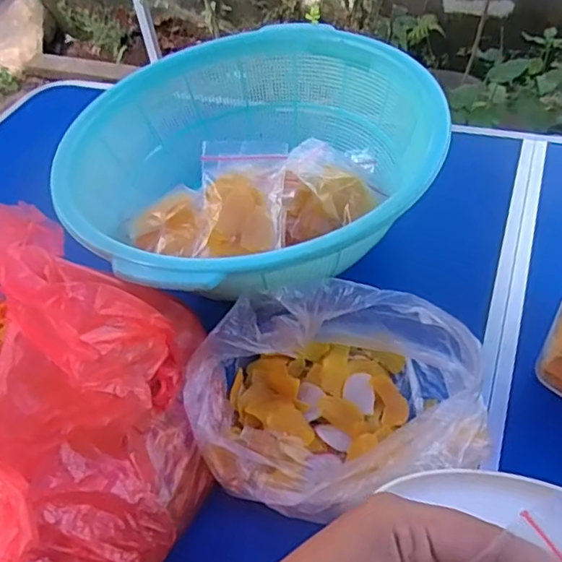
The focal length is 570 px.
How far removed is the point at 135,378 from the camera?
1.022 feet

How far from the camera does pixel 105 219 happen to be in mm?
470

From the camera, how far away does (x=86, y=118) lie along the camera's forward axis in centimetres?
48.9

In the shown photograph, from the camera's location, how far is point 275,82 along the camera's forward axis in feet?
1.835

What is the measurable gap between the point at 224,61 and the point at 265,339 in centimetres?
30.0

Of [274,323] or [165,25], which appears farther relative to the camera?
[165,25]

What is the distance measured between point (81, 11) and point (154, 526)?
228.9 centimetres

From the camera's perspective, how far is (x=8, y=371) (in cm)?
28.5

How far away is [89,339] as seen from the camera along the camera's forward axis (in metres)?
0.272

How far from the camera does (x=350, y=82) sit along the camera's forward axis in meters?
0.529

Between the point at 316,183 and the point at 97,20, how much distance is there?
210.9 centimetres

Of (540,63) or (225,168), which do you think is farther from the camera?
(540,63)

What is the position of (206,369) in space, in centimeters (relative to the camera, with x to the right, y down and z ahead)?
(-4.9, 5.8, 37.6)

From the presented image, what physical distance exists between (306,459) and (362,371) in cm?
7.3

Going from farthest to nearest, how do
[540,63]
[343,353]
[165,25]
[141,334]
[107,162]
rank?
[165,25] → [540,63] → [107,162] → [343,353] → [141,334]

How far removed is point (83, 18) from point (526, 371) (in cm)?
229.6

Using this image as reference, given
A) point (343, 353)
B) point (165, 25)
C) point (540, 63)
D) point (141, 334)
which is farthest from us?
point (165, 25)

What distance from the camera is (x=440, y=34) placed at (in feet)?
5.768

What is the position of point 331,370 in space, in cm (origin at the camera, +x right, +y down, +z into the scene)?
(3.4, 6.1, 38.6)

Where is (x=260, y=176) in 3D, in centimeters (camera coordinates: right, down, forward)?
(-1.5, -7.4, 40.3)

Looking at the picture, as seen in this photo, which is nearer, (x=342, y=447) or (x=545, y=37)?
(x=342, y=447)

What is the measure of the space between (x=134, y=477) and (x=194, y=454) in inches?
1.89

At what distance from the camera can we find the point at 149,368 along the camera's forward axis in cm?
32.5
